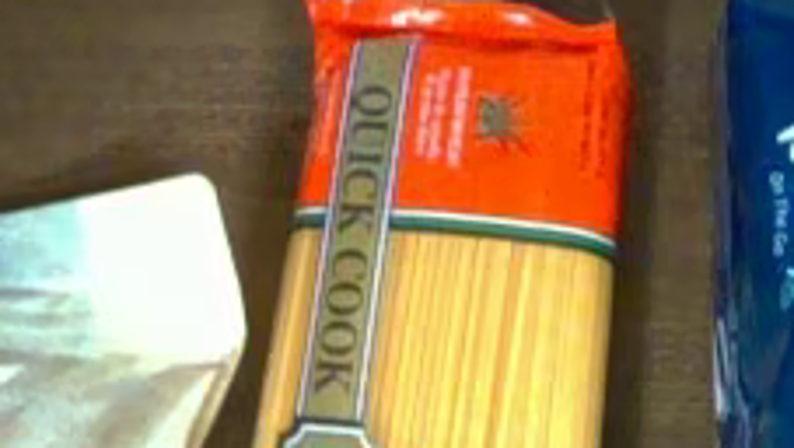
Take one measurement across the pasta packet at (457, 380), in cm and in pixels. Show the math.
Physical size ≈ 8.2 cm
Opposite edges: (268, 365), (603, 393)
Apparent size = √((603 − 268)² + (393 − 365)²) = 336 px
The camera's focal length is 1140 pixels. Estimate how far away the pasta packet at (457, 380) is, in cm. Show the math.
Distance = focal length × physical size ÷ apparent size = 1140 × 8.2 ÷ 336 = 27.8 cm
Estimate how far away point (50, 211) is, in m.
0.31
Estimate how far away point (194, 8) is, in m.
0.35
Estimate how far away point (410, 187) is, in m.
0.29
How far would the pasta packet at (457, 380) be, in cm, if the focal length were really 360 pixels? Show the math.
Distance = focal length × physical size ÷ apparent size = 360 × 8.2 ÷ 336 = 8.8 cm
